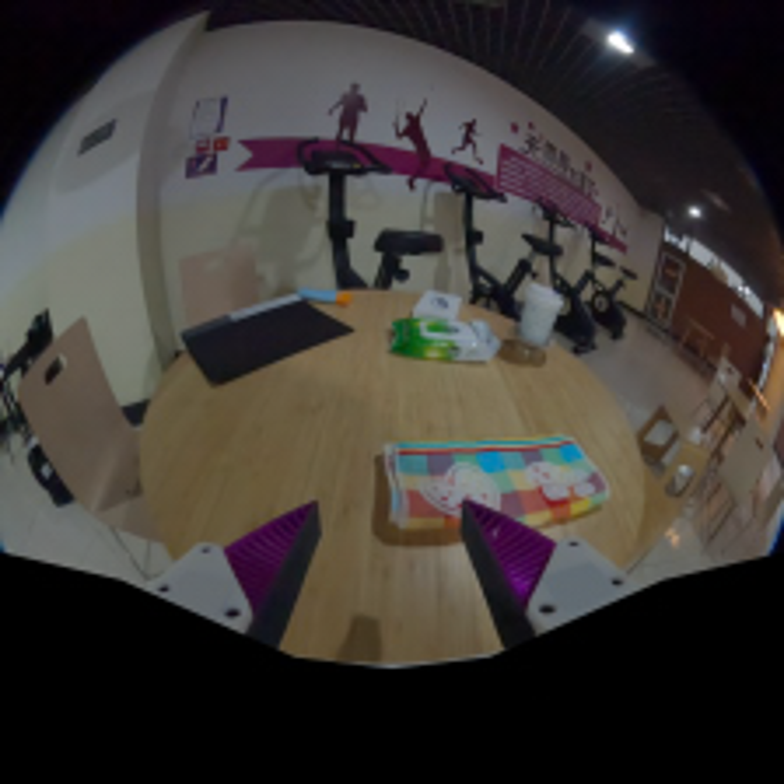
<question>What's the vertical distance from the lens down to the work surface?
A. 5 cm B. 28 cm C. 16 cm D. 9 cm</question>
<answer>B</answer>
